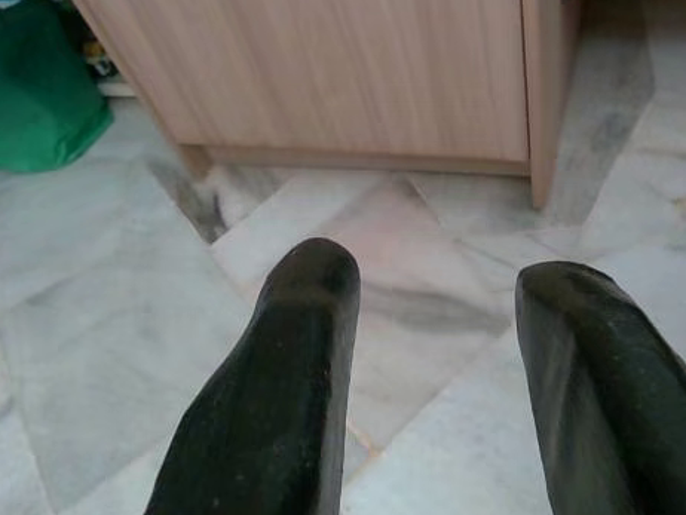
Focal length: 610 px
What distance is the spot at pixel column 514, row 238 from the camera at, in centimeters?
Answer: 78 cm.
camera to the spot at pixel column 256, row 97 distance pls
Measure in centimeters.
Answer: 82 cm.
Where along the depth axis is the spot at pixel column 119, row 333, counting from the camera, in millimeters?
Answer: 877 mm.
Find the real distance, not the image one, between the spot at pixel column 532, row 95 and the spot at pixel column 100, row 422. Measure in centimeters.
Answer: 66 cm.
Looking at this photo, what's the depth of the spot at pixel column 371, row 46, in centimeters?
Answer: 68 cm.
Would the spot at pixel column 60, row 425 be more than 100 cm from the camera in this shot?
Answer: Nope.
